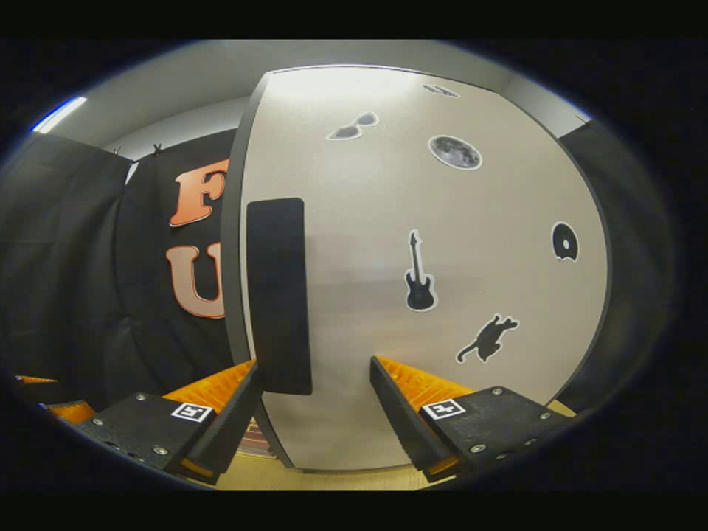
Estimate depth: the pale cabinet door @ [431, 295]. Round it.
It's about 0.15 meters away.
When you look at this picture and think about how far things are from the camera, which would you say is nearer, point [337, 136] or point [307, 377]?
Should be point [307, 377].
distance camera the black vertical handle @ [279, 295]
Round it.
0.12 meters or so.
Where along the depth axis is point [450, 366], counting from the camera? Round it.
Looks like 0.15 meters.
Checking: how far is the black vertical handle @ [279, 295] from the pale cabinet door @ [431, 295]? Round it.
roughly 0.10 meters
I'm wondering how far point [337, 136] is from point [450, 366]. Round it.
Somewhere around 0.21 meters.
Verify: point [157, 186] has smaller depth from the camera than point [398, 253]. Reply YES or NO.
NO
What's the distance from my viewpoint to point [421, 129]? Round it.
Depth: 0.16 meters.
